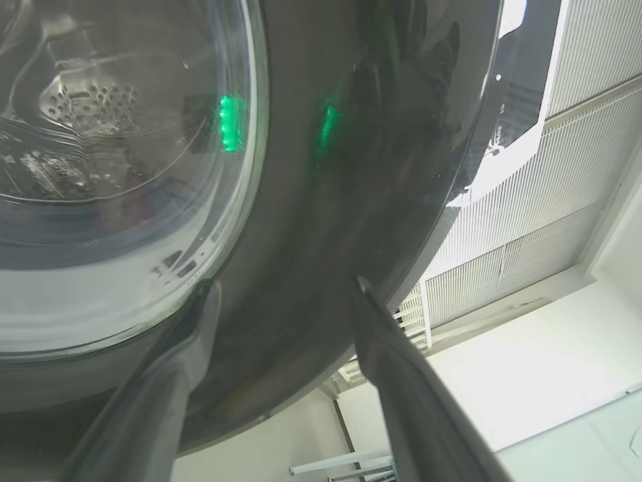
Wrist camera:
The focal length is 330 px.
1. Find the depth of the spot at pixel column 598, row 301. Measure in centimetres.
Looks like 231.1 centimetres.
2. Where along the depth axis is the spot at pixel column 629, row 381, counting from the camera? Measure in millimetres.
The spot at pixel column 629, row 381 sits about 1990 millimetres away.
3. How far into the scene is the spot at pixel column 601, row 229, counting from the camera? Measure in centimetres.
Estimated at 225.3 centimetres.
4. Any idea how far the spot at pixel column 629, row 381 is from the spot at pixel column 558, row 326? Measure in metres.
0.444 metres or so.
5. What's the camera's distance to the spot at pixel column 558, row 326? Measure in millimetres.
It's roughly 2297 millimetres from the lens.
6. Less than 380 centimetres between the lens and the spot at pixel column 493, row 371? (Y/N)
Y
